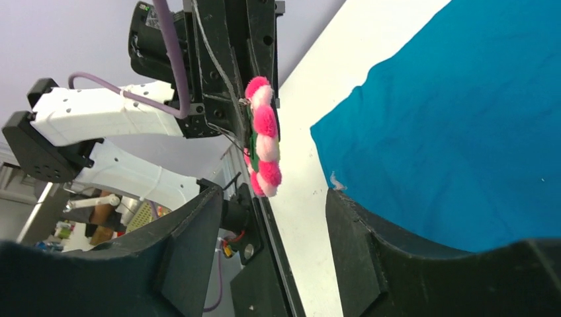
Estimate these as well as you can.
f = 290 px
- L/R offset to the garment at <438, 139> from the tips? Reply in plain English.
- From here, 21.2 centimeters right.
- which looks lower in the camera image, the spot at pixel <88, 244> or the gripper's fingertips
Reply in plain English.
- In the camera image, the spot at pixel <88, 244> appears lower than the gripper's fingertips.
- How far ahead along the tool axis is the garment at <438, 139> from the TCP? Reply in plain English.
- I'd say 17.5 centimeters.
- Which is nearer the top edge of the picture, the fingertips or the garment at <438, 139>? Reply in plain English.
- The garment at <438, 139> is closer to the top edge than the fingertips.
